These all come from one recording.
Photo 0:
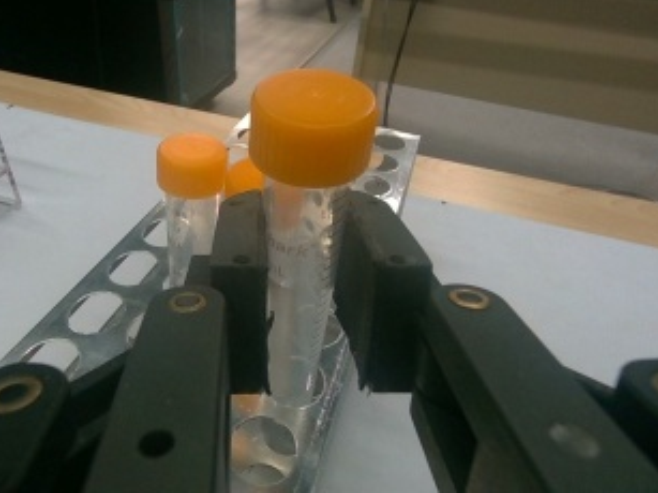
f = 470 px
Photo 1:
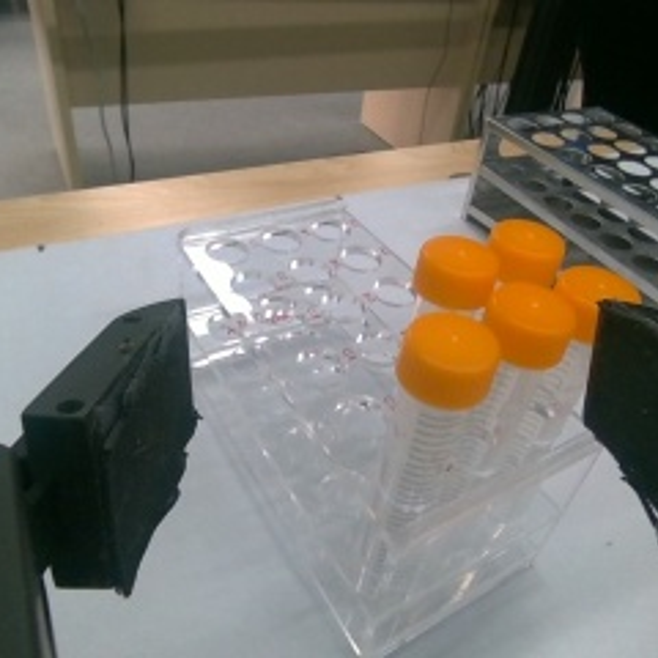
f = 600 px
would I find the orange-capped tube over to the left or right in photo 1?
right

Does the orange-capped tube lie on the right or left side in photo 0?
left

